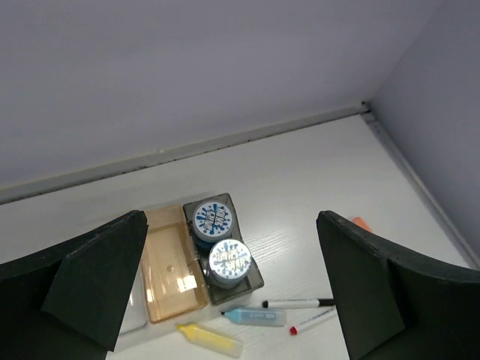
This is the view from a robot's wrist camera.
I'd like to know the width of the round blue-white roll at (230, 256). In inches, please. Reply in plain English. Edge to edge, the round blue-white roll at (230, 256) spans 2.4 inches.
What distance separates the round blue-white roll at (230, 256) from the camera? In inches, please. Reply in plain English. The distance from the camera to the round blue-white roll at (230, 256) is 16.9 inches.
